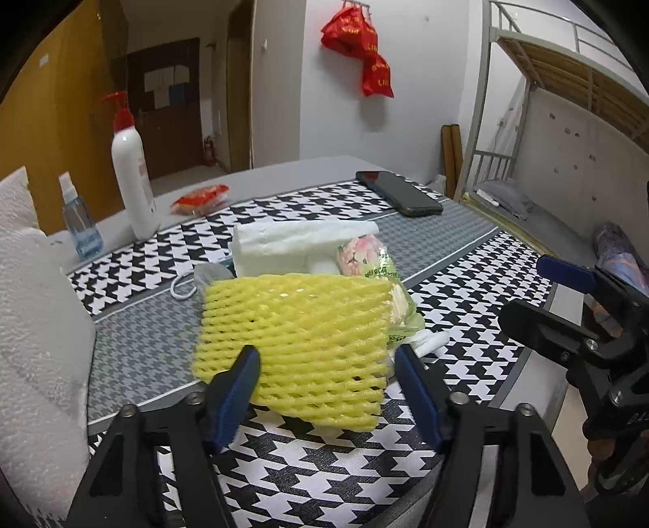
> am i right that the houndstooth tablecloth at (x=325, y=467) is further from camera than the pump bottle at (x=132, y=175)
no
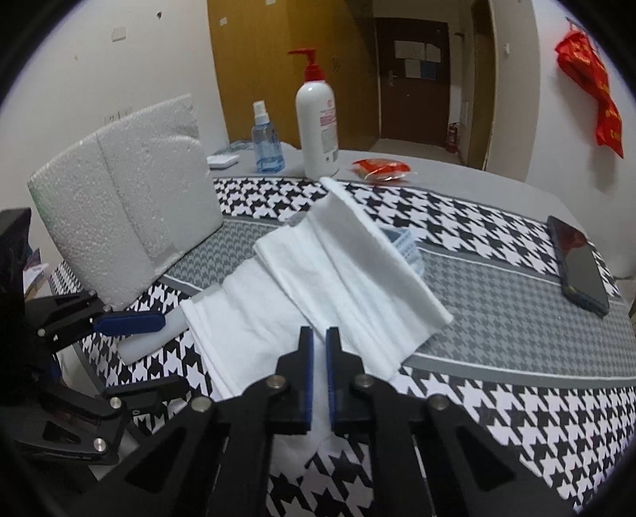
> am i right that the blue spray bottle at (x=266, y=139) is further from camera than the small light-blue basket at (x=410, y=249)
yes
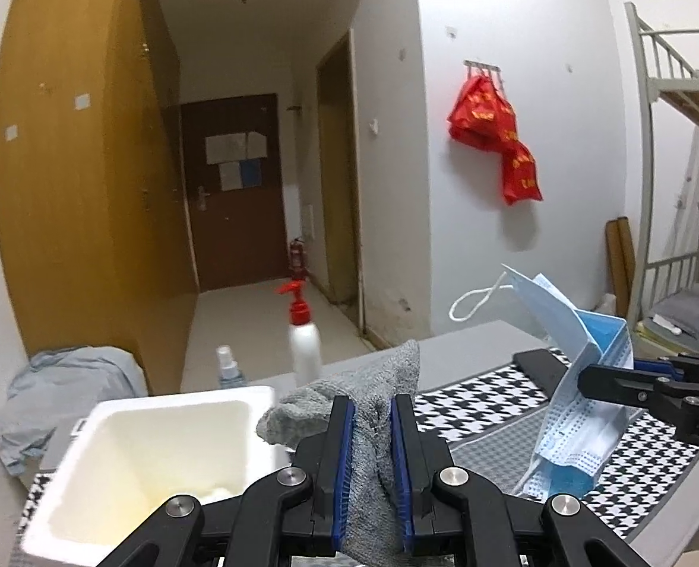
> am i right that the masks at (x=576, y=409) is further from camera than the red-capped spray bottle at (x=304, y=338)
no
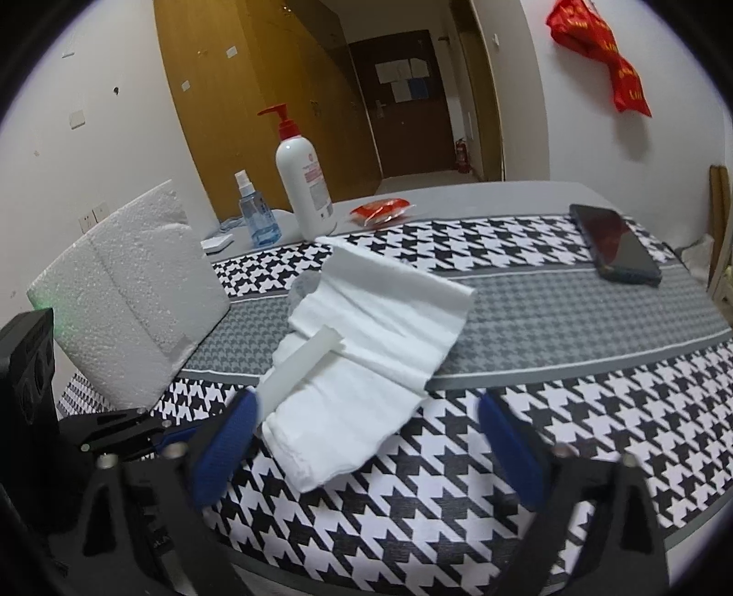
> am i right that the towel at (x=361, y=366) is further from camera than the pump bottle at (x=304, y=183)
no
